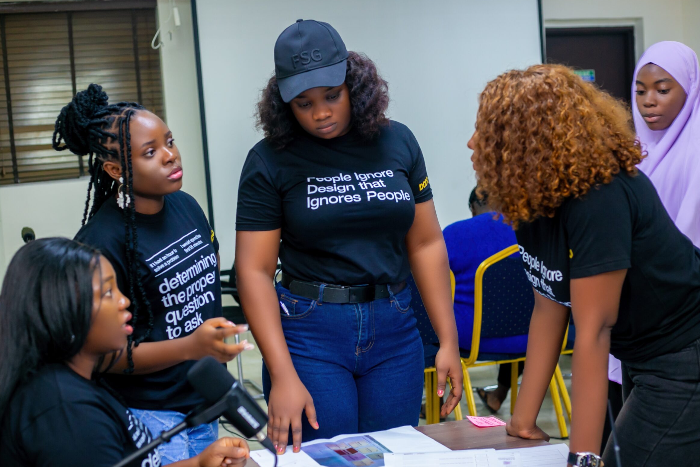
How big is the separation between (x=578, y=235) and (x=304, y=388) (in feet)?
2.10

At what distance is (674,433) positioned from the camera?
4.15 ft

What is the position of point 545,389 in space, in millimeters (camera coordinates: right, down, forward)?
(393, 314, 1390)

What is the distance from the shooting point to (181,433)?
141 centimetres

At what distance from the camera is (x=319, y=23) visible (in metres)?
1.53

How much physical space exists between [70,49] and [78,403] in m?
4.38

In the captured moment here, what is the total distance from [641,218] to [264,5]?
3925mm

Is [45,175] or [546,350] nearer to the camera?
[546,350]

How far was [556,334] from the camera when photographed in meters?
1.38

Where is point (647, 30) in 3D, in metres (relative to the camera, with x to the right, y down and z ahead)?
(2.38, -1.62, 5.52)

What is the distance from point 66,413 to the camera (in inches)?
36.8

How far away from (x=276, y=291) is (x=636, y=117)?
1349mm

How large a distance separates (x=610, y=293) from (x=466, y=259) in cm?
164

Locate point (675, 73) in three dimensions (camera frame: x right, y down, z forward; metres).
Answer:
(0.96, -0.47, 2.03)

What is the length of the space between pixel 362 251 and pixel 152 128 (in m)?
0.52

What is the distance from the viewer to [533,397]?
1367mm

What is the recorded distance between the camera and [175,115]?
481cm

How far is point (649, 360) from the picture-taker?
1303 millimetres

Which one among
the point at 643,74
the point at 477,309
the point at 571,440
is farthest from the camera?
the point at 477,309

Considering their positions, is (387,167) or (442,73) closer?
(387,167)

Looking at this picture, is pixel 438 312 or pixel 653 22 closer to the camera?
pixel 438 312

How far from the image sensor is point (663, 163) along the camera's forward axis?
2.11m

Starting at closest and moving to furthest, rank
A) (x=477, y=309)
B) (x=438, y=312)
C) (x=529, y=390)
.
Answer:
(x=529, y=390) → (x=438, y=312) → (x=477, y=309)
